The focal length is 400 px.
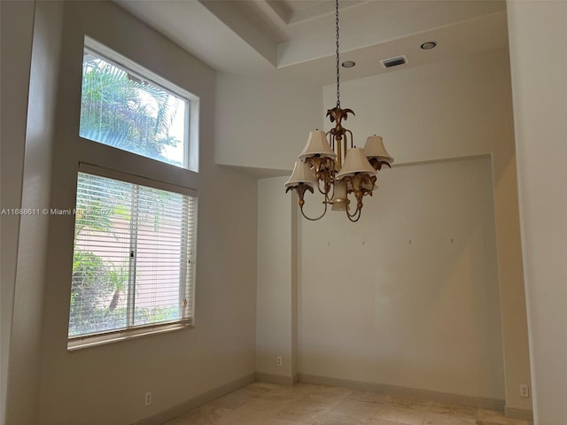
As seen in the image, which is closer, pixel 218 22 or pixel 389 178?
pixel 218 22

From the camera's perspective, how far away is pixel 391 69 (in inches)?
179

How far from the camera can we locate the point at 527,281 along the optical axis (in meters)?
1.86

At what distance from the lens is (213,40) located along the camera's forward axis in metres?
4.04

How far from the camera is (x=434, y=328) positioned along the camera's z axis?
173 inches

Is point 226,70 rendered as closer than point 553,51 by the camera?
No

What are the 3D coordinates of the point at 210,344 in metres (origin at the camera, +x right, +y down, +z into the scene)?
(-0.81, 1.46, 4.45)

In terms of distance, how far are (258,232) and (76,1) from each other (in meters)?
3.22

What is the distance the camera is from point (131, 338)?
3.47m

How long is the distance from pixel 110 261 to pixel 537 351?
3.02 m

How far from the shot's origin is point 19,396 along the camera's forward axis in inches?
92.1

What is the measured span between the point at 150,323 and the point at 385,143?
3152 mm

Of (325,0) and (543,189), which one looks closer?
(543,189)

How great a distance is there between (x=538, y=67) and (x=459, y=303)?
12.2 ft

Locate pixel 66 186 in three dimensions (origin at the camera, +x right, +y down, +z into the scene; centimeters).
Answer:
(-162, -19, 300)

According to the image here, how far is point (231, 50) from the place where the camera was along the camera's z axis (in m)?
4.22

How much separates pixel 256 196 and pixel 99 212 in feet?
8.02

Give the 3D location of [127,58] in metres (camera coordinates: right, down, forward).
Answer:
(-1.40, -1.38, 3.61)

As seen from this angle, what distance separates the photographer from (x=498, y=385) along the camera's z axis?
4070 millimetres

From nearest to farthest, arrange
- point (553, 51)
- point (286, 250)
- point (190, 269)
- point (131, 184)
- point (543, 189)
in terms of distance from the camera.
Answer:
1. point (553, 51)
2. point (543, 189)
3. point (131, 184)
4. point (190, 269)
5. point (286, 250)

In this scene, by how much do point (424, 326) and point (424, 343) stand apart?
0.62 ft

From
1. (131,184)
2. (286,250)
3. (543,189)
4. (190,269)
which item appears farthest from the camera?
(286,250)

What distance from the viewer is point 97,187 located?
10.8ft
